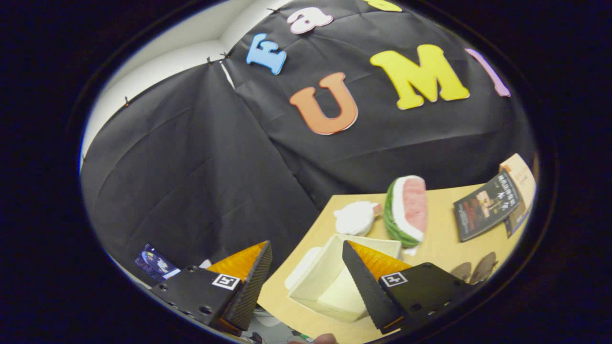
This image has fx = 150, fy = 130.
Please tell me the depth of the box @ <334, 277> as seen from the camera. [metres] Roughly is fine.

~0.38 m

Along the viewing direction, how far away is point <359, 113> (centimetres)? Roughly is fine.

~62 cm

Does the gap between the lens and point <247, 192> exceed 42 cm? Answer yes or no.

yes

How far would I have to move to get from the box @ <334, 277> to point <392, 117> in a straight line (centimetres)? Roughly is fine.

~73 cm

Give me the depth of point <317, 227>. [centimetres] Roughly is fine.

~70 cm

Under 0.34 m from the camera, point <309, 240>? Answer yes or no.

no

